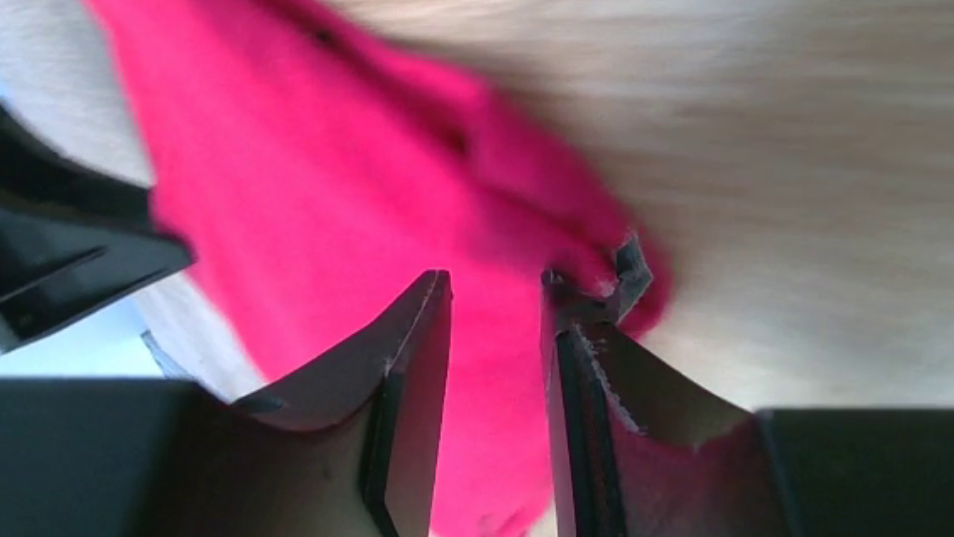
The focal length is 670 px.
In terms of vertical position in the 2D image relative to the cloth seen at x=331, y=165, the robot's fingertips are further down.
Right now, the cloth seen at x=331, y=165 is 6.3 cm from the gripper tips.
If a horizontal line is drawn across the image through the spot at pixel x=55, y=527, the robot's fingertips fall above it.
